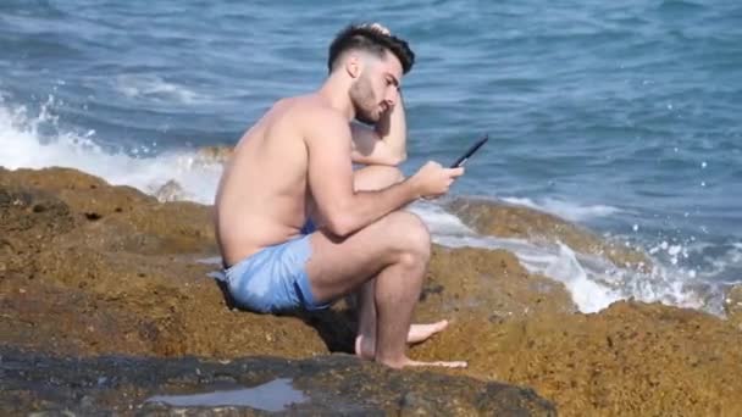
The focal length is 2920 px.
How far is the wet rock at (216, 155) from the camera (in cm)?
2164.1
